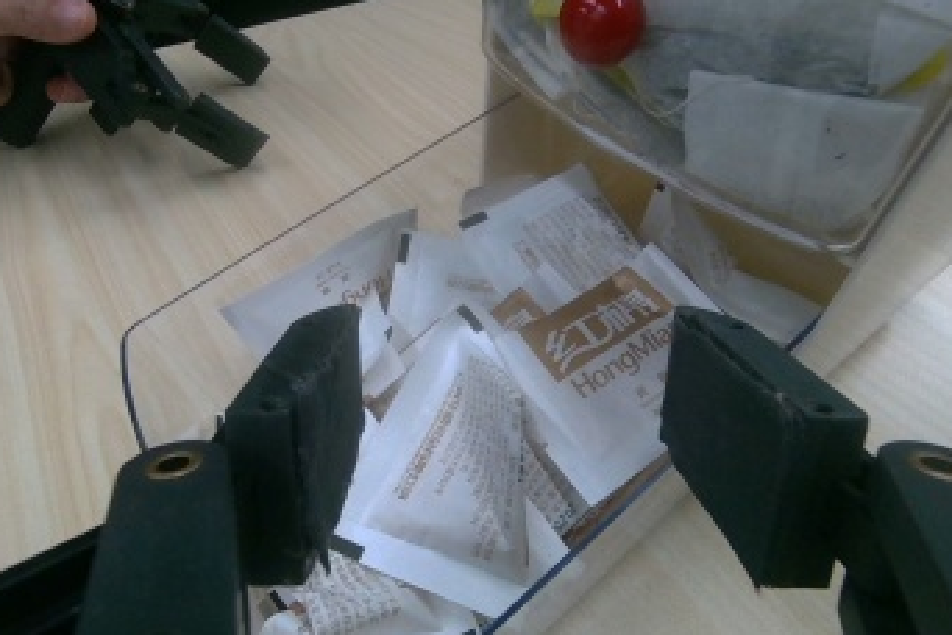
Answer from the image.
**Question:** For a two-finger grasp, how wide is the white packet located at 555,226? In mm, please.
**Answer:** 45

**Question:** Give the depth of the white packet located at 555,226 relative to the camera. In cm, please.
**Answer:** 19.5

